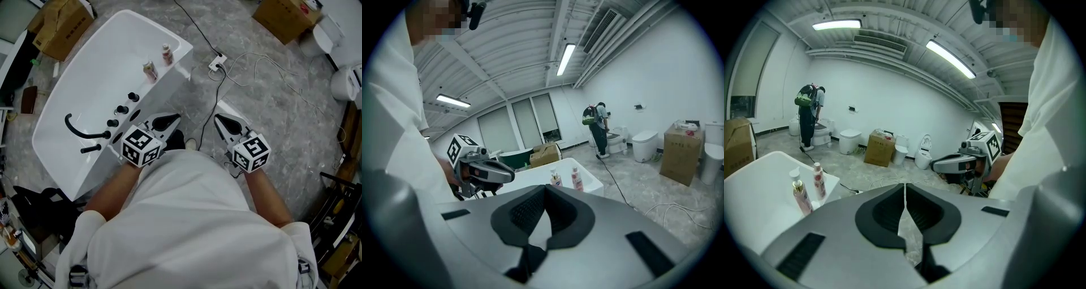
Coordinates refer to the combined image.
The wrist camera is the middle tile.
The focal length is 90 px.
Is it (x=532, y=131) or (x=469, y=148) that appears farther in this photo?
(x=532, y=131)

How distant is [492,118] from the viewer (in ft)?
10.766

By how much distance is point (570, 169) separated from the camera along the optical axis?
3.548 ft

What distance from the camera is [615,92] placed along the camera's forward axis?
1.772 m

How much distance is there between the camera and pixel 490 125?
331.1 cm

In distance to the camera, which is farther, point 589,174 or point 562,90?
point 562,90

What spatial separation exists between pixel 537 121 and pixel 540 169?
2565 millimetres

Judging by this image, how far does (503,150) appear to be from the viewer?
3479mm

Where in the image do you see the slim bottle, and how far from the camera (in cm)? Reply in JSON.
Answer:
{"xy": [577, 177], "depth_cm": 50.2}

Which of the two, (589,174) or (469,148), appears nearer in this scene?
(469,148)

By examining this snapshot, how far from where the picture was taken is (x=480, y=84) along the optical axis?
5.144 feet

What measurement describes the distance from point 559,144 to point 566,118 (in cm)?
113.1

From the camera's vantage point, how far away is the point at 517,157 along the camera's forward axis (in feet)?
9.135

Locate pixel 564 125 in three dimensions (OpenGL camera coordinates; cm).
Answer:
(79.5, 77.0, -341.8)

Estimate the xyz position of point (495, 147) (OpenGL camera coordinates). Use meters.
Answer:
(-2.154, -0.116, -3.439)

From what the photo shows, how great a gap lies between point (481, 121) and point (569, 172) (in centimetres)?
408.9

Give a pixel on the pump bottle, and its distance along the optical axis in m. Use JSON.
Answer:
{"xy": [555, 178], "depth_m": 0.496}

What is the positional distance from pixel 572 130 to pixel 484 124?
386.3cm

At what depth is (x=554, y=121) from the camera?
3481 mm
